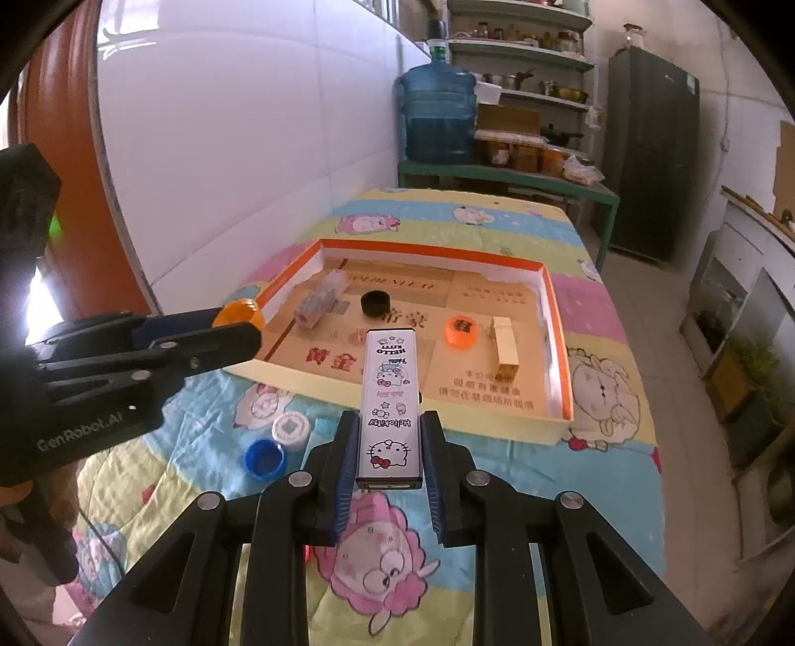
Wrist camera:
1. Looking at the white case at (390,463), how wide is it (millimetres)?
24 millimetres
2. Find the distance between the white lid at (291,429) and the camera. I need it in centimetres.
20.7 centimetres
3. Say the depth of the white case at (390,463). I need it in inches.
4.2 inches
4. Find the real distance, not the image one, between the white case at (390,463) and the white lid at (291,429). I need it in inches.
4.9 inches
